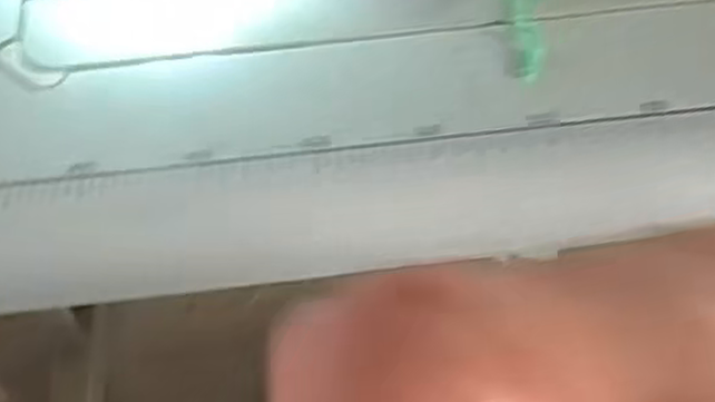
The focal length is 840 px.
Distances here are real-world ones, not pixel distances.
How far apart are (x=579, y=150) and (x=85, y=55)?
0.233 m

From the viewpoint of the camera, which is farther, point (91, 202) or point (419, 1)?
point (419, 1)

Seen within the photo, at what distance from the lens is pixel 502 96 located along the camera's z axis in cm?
37.5

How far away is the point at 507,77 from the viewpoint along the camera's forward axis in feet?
1.247

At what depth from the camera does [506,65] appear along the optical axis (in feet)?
1.259

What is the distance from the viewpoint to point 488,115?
370mm

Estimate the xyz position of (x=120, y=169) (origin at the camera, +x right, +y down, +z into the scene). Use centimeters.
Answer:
(-10.1, -1.3, 35.4)

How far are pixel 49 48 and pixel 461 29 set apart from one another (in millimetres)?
197

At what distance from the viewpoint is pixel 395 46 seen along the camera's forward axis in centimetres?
39.8

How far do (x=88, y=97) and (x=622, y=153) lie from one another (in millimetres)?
237

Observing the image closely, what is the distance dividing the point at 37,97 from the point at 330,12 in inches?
5.69

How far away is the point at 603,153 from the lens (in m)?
0.360

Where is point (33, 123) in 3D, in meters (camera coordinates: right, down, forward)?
(-0.144, -0.035, 0.367)

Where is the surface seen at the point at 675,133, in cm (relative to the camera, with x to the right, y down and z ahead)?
(13.5, -2.9, 36.4)

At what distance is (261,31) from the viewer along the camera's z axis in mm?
410

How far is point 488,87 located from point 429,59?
32 mm

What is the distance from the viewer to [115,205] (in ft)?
1.152

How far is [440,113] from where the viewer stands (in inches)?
14.64

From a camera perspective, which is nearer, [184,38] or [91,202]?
[91,202]

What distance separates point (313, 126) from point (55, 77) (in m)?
0.125
